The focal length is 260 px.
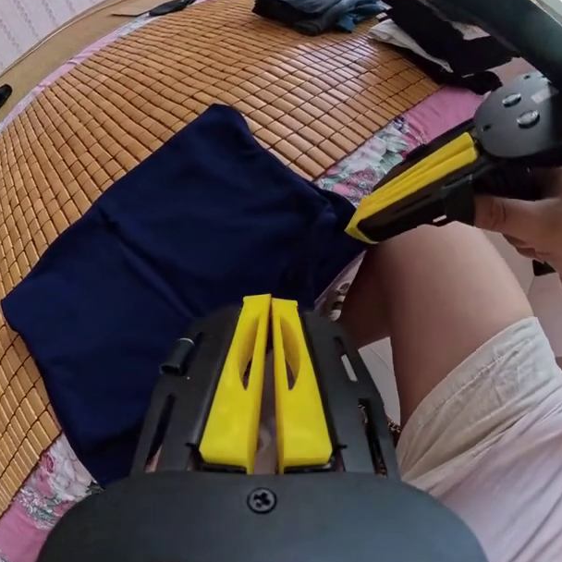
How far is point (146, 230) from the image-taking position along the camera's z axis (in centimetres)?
34.3

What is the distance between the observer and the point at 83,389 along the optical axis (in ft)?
0.91

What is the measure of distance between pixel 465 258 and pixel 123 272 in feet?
1.55

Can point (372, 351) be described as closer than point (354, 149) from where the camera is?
No

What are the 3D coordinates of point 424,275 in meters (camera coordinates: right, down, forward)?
(0.200, -0.009, 0.331)

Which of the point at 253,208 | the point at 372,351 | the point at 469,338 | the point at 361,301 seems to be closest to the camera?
the point at 469,338

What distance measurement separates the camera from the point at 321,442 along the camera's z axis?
0.06m

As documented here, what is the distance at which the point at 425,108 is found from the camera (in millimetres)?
465

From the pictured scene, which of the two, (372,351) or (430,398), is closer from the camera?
(430,398)

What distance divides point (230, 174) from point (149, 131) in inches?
9.49

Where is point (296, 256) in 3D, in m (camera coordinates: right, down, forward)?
(0.020, -0.032, 0.342)

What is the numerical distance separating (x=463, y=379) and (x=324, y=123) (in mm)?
460

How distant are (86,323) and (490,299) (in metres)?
0.54

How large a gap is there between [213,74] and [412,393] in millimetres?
727

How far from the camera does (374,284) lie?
45.0cm

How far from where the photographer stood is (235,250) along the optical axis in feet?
1.11

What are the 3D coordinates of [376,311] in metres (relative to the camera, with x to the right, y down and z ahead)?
(0.189, 0.059, 0.491)

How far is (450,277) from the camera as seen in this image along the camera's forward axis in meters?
0.30

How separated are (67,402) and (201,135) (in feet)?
1.51

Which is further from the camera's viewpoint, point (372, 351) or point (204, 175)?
point (372, 351)

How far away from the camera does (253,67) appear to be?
480 mm

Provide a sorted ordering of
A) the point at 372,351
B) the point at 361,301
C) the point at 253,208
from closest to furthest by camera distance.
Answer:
the point at 253,208 < the point at 361,301 < the point at 372,351

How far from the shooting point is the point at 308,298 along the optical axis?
0.35 meters
